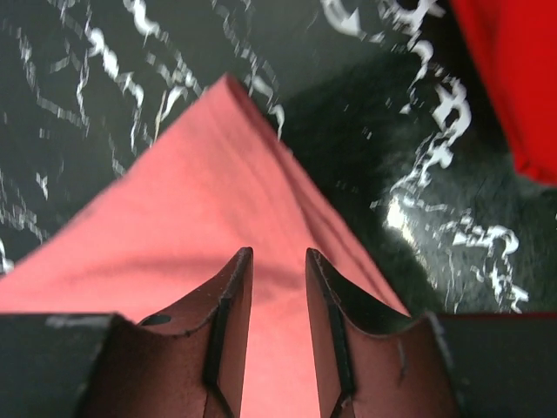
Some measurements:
nearer of pixel (207,338) and pixel (43,55)	Pixel (207,338).
3D distance between pixel (324,18) and pixel (43,55)	7 in.
depth reading for pixel (214,70)	8 in.
pixel (63,180) distance from lens	9 in.
lens-to-pixel (429,107) distance	7 in.
depth of pixel (338,70)	7 in.
pixel (324,18) range from camera	7 in.
distance from pixel (214,70) to pixel (63,180)	5 in.
